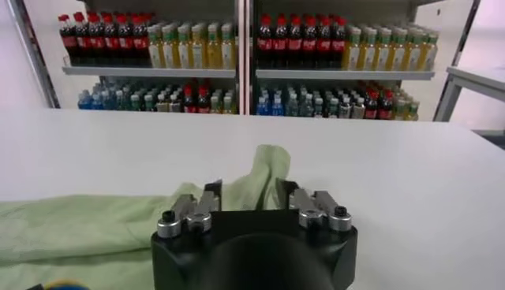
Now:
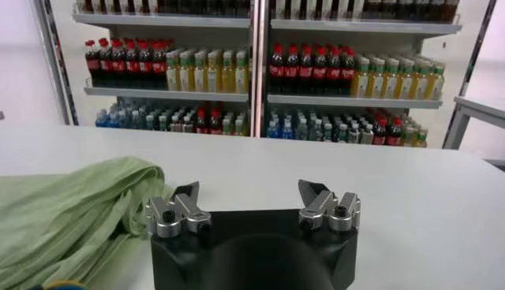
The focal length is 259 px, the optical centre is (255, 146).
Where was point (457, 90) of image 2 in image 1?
[450, 60]
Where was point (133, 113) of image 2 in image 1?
[117, 93]
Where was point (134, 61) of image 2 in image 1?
[113, 37]
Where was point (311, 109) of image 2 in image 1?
[301, 83]
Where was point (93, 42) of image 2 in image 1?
[67, 17]
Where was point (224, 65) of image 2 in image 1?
[209, 39]
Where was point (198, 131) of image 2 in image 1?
[186, 110]
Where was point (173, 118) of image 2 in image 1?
[160, 97]
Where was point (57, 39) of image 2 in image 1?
[26, 13]
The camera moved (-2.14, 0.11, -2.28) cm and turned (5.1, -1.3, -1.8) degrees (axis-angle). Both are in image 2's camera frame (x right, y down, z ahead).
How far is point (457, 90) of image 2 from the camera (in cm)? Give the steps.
Match in image 1: (450, 60)
Lens distortion: small
With the camera's turn undone = (450, 60) rotated by (-5.1, 1.3, 1.8) degrees = (457, 90)
Shift in x = 457 - 457 = 0 px, too small to triangulate
Depth by eye ~ 126.3 cm
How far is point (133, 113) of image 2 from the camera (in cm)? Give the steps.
Match in image 1: (117, 93)
Lens distortion: small
With the camera's turn undone = (117, 93) rotated by (-5.1, 1.3, 1.8) degrees = (128, 113)
Shift in x = 128 - 133 = -5 px, too small to triangulate
Depth by eye ~ 143.8 cm
